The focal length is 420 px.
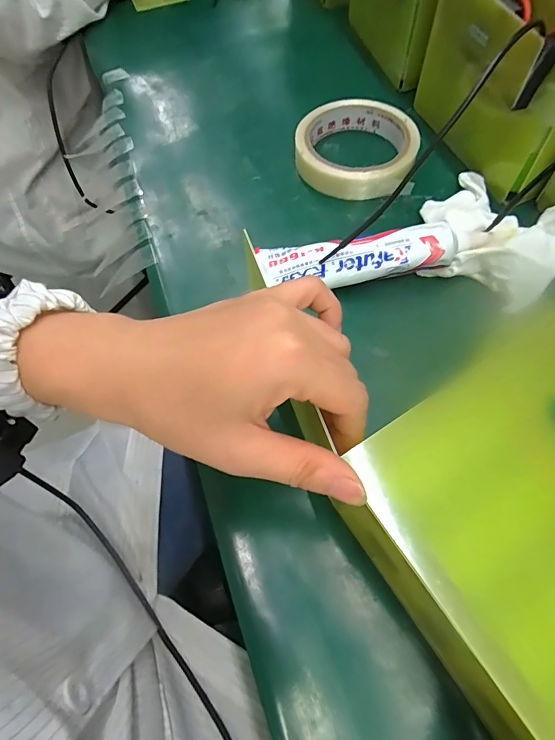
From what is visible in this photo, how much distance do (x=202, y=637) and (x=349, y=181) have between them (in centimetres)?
39.5

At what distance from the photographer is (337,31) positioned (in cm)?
46.3

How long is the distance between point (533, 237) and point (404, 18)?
9.24 inches

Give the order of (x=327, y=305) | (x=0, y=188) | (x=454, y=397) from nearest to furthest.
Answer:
1. (x=454, y=397)
2. (x=327, y=305)
3. (x=0, y=188)

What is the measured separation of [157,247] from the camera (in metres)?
0.32

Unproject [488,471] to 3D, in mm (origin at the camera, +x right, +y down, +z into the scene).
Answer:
(83, 40, 164)

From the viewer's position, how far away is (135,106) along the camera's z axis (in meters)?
0.41

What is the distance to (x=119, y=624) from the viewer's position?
0.29 metres

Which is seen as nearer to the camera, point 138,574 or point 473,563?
point 473,563

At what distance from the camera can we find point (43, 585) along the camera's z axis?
281 mm

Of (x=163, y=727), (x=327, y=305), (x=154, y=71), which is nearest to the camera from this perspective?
(x=327, y=305)

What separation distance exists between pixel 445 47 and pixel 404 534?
351 mm

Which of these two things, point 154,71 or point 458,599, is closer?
point 458,599

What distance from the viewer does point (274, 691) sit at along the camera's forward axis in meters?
0.20

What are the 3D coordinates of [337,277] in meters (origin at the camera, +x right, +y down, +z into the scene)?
(0.040, -0.063, 0.283)

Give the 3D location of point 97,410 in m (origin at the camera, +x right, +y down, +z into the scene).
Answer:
(-0.072, 0.016, 0.167)

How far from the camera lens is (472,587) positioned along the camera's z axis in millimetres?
148

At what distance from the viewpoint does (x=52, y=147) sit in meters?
0.61

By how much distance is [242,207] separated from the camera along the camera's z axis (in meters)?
0.34

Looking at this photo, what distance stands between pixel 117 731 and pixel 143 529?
0.15 m

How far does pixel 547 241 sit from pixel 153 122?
1.150ft

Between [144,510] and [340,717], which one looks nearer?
[340,717]

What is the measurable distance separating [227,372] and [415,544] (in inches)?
3.71
